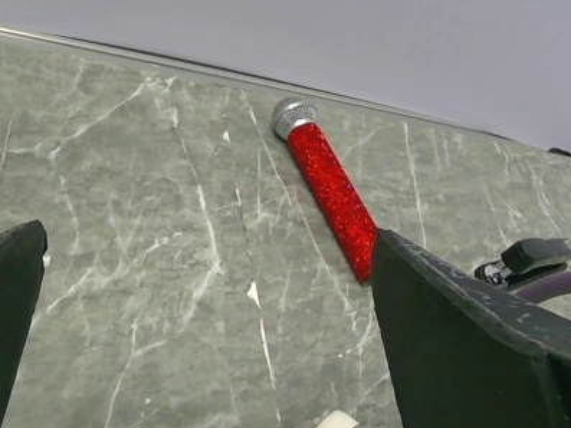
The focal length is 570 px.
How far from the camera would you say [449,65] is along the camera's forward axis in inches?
30.22

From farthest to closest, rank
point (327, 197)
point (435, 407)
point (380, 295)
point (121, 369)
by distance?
point (327, 197) > point (121, 369) > point (380, 295) > point (435, 407)

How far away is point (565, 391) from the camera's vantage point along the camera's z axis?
68 millimetres

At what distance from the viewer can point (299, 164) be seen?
61.7 centimetres

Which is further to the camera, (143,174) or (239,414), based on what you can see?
(143,174)

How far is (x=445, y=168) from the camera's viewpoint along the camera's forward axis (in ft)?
2.477

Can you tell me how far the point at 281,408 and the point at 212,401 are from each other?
0.056m

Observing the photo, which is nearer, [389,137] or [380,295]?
[380,295]

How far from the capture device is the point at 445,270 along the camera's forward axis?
0.116 m

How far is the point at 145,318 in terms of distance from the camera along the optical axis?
0.439 metres

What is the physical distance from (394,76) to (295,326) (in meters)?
0.416

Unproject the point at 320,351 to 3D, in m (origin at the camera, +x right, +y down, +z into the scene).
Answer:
(0.028, 0.116, 0.492)

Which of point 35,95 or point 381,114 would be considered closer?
point 35,95

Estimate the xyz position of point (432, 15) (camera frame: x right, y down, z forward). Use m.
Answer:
(0.180, -0.245, 0.696)

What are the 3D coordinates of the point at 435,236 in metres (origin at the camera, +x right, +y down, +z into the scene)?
(0.167, 0.024, 0.656)

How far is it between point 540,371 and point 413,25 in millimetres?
692

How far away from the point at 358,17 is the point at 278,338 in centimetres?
40.8

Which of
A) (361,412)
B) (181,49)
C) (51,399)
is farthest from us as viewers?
(181,49)

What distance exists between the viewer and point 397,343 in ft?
0.427

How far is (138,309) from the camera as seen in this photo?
0.442m

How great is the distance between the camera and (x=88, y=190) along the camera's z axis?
491mm

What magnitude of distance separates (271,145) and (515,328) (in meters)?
0.560

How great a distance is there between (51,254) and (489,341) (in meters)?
0.412
